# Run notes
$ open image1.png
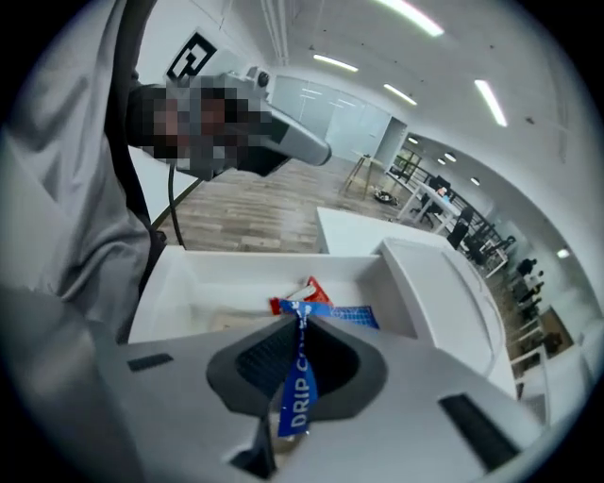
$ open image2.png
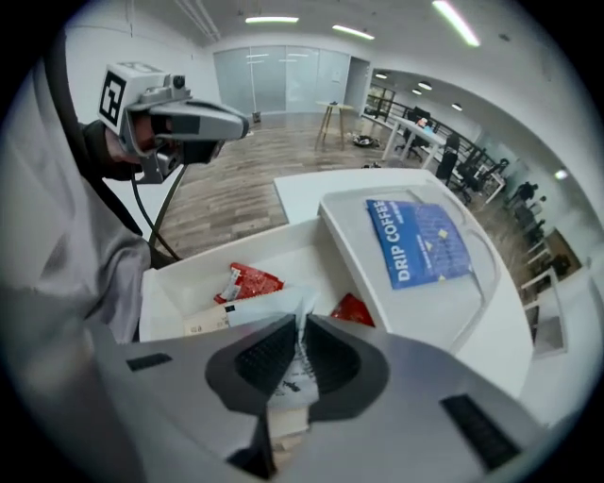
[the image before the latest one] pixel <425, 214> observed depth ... 2.63 metres
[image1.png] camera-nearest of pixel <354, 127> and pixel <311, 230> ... Pixel <311, 230>
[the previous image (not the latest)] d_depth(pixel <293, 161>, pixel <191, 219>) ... 1.82 metres
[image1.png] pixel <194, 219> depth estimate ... 1.19 metres
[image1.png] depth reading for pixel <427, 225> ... 2.53 metres
